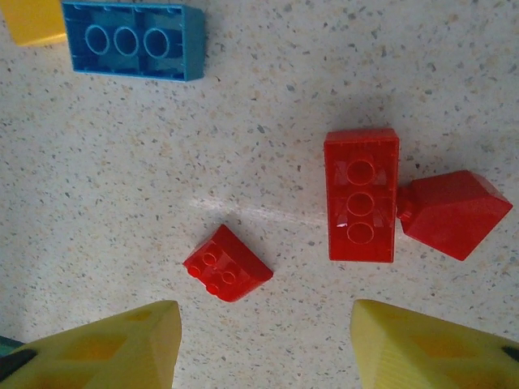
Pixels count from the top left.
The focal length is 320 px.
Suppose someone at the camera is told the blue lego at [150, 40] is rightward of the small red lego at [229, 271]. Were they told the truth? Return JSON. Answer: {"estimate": "no"}
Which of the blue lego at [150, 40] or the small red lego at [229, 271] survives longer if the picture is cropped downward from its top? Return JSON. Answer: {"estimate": "the small red lego"}
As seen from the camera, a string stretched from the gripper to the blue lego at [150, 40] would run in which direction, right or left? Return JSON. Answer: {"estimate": "left"}
